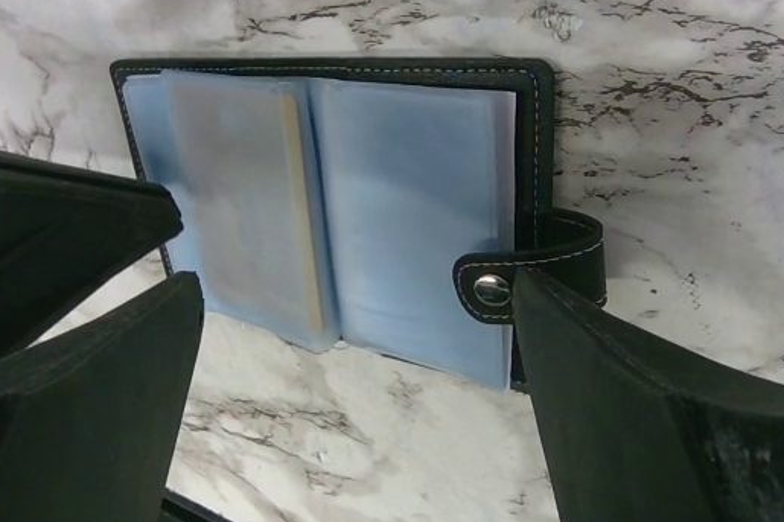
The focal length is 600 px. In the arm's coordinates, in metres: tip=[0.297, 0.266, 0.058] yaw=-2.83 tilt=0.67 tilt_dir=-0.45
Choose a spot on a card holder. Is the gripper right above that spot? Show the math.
Card holder: pixel (334, 184)
Going straight down, the gripper lands at: (414, 231)
Gap right in the image ≈ -0.026 m
Gap up in the image ≈ 0.010 m
Image right, in the arm's axes = (cos(yaw), sin(yaw)) = (cos(-2.83), sin(-2.83)) = (-0.952, -0.307)
Image up, in the arm's axes = (-sin(yaw), cos(yaw)) = (0.307, -0.952)
Move = gap right × image right + gap up × image up = -0.026 × (-0.952, -0.307) + 0.010 × (0.307, -0.952) = (0.028, -0.002) m
Goal = tip + move = (0.297, 0.266) + (0.028, -0.002) = (0.325, 0.264) m
Length of the move = √(0.028² + (-0.002)²) = 0.028 m
Lined up (within 0.02 m)? 0.028 ≥ 0.02, so no
